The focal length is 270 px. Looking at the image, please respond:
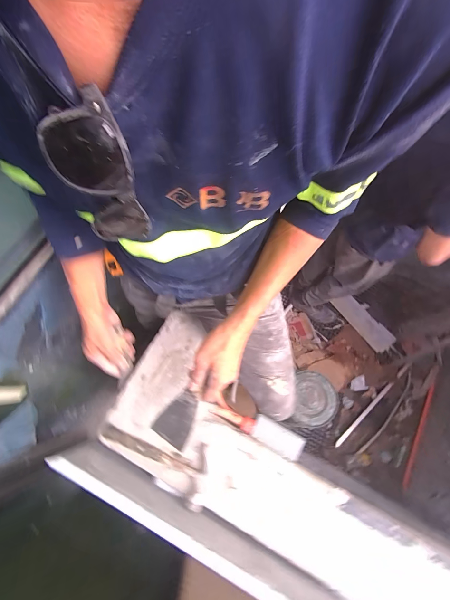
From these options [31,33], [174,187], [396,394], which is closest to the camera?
[31,33]

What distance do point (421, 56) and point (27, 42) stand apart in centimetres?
20.4

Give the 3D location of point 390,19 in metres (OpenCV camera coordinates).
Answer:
(0.081, -0.137, 0.132)

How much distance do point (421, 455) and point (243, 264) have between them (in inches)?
70.72

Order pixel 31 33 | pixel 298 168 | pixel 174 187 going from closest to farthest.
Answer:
pixel 31 33 < pixel 298 168 < pixel 174 187

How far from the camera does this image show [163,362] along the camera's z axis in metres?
0.608

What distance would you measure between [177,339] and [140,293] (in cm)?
14.9

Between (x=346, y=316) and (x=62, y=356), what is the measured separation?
1.641m

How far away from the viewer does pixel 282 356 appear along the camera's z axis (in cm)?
57.7

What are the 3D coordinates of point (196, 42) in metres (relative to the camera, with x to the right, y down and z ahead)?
(-0.015, -0.130, 0.136)

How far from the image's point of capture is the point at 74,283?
18.03 inches

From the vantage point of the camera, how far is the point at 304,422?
1.269m

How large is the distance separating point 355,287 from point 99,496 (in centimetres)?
139.3

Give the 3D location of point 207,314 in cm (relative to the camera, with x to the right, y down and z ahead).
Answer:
(-3.7, 3.0, 57.5)

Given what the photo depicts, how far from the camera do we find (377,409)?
1.707 m

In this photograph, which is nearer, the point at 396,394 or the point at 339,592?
the point at 339,592

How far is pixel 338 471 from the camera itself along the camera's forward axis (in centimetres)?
153.6

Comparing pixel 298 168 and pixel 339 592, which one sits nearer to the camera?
pixel 298 168

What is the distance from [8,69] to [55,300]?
546 millimetres

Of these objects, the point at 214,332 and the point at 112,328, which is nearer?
the point at 214,332

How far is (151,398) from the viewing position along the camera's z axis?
58.1 cm

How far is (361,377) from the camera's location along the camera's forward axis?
1731 millimetres

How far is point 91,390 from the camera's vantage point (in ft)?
3.694
